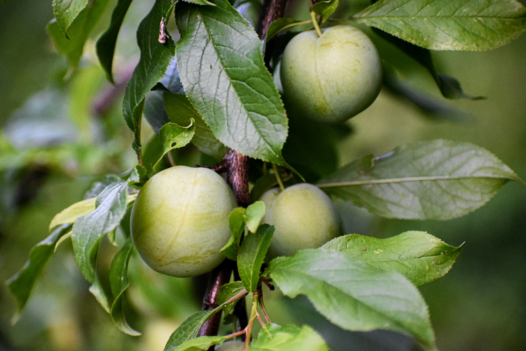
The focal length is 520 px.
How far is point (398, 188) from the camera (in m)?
0.24
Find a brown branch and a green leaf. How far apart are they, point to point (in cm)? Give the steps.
Brown branch: pixel (212, 297), depth: about 20.4 cm
Green leaf: pixel (421, 180), depth: about 24.0 cm
Gap across the image: about 10.3 cm
Depth gap = 24.0 - 20.4 = 3.6 cm
Distance = sqrt(gap across the image^2 + depth gap^2) = sqrt(10.3^2 + 3.6^2) = 10.9 cm
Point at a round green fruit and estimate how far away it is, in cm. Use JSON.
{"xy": [182, 220], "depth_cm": 18.5}
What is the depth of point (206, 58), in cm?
19.3
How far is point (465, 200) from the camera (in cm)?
22.8
